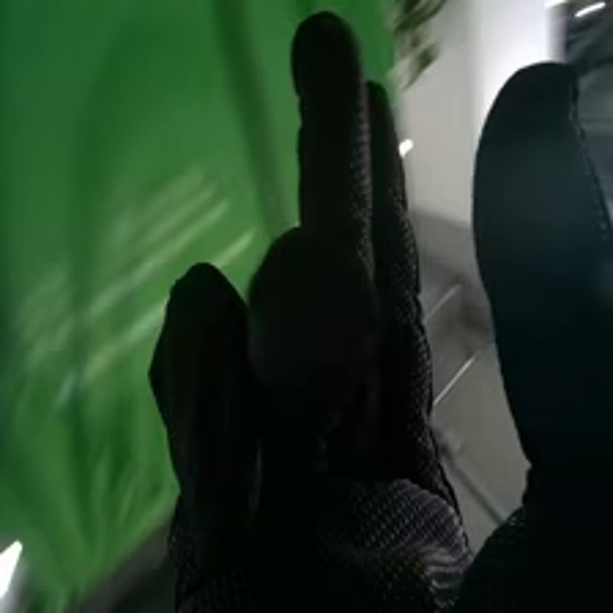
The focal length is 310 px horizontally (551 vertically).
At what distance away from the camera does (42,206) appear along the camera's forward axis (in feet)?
3.371

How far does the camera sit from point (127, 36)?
0.987m

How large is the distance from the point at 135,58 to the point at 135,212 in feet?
0.950

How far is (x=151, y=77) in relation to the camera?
1040mm

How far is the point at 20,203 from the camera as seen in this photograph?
3.319ft

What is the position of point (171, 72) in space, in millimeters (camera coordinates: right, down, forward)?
(-479, -452, 1063)

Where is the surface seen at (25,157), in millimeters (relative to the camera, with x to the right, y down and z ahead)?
(-910, -266, 984)

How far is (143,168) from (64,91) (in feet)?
0.812

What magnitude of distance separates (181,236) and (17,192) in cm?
50.1

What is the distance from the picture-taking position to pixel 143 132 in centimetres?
106.5

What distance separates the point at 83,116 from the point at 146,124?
0.185 meters

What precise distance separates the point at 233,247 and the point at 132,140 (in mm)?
409

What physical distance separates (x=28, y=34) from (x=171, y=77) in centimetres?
38.4

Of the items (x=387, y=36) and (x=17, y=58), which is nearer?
(x=17, y=58)

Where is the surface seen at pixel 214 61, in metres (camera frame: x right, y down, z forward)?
(-0.347, -0.502, 1.129)

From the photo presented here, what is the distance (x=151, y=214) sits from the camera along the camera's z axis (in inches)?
44.30

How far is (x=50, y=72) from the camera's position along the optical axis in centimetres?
94.7

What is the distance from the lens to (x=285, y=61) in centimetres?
124.7

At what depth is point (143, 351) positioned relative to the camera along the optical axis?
1.199 m
